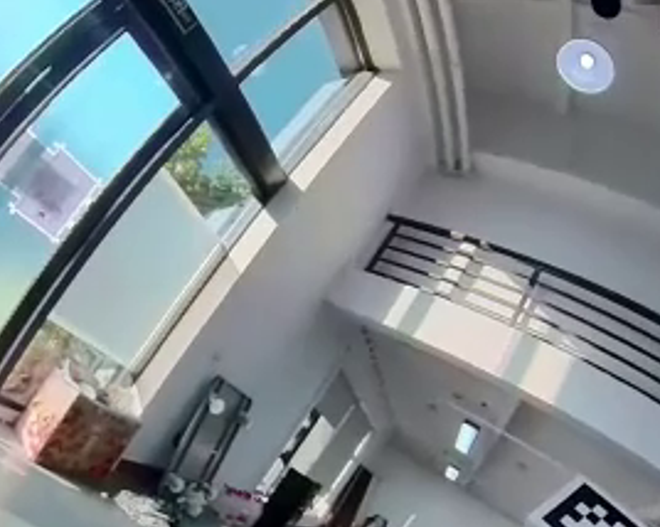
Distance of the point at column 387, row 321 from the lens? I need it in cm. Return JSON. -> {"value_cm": 360}
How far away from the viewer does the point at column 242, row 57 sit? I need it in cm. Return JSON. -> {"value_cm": 274}
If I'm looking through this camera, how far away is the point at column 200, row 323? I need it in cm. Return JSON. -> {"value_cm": 261}
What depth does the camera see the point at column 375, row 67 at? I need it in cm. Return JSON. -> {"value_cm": 412}
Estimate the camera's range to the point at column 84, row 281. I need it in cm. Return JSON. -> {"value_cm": 208}
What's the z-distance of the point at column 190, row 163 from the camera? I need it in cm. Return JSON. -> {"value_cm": 262}
